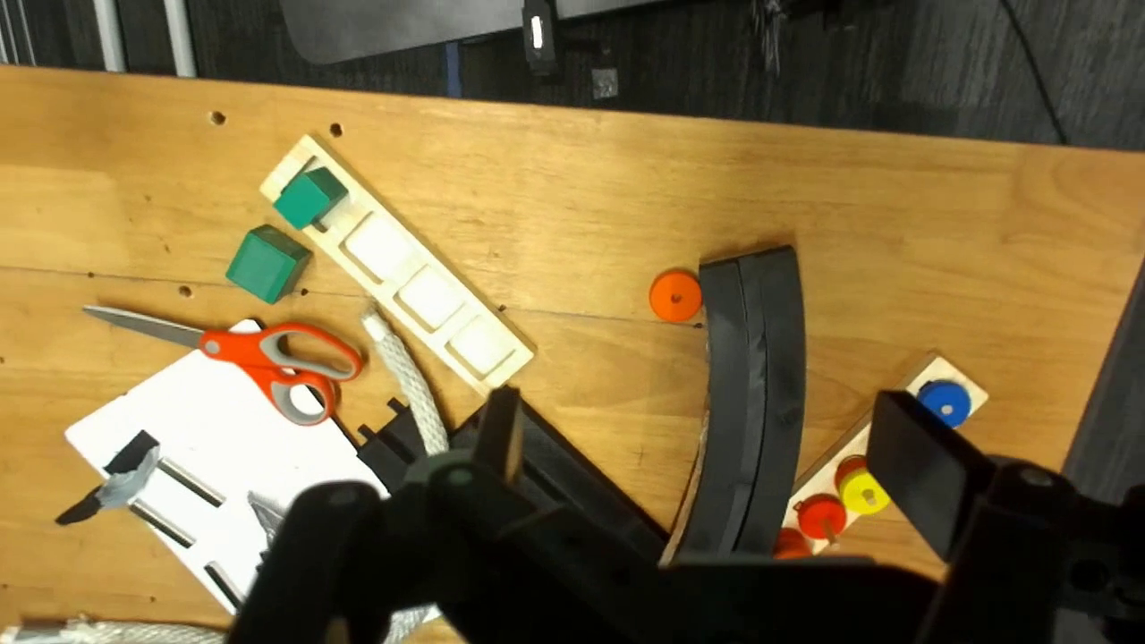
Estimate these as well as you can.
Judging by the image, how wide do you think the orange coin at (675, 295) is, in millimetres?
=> 38
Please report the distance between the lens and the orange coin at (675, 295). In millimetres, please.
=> 472
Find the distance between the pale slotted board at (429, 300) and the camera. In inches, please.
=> 19.0
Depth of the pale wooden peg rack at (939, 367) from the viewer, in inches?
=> 19.0
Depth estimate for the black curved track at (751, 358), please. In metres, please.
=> 0.455
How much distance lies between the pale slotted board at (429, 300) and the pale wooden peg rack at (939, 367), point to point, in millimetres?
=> 378
